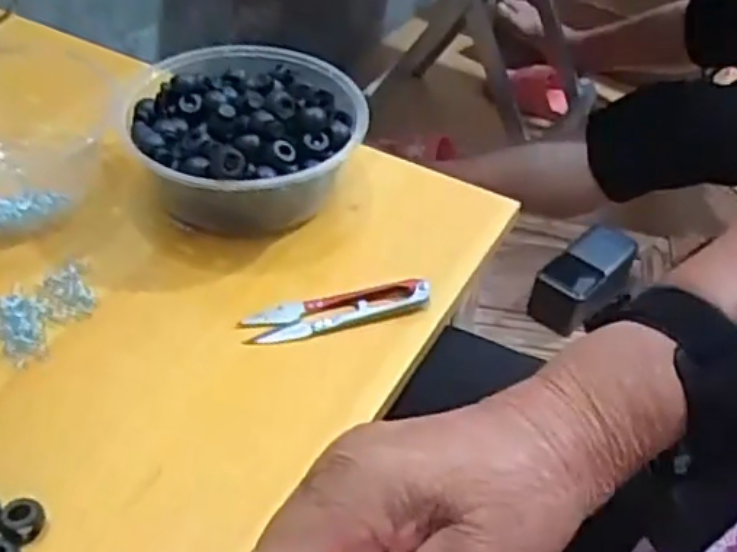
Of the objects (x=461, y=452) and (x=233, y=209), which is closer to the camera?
(x=461, y=452)

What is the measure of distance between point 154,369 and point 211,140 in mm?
127

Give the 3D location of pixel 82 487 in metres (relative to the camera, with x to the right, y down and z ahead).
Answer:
(-0.127, 0.094, 0.376)

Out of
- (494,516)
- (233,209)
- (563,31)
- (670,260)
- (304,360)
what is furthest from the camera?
(563,31)

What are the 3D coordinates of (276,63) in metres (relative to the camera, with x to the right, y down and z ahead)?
(-0.059, -0.136, 0.539)

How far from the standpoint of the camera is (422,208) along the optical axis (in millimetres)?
523

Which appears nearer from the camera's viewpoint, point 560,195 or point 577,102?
point 560,195

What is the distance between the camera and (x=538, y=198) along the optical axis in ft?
3.557

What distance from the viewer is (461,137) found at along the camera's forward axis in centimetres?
166.3

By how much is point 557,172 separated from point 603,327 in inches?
31.24

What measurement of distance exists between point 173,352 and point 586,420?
0.780ft

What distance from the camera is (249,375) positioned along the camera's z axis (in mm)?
427

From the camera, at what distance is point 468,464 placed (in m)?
0.263

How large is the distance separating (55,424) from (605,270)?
58.5 cm

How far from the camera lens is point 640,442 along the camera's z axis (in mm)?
276

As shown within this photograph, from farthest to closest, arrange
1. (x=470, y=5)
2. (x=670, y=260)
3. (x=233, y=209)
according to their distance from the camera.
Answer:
1. (x=470, y=5)
2. (x=670, y=260)
3. (x=233, y=209)

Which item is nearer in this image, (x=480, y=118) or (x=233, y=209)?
(x=233, y=209)

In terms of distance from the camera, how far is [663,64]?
4.849ft

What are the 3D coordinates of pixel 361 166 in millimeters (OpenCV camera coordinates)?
(-5, -70, 537)

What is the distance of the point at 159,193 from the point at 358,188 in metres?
0.120

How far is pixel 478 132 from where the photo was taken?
166.4 centimetres

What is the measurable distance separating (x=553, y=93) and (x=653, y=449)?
1.327m

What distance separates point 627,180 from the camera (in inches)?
41.78
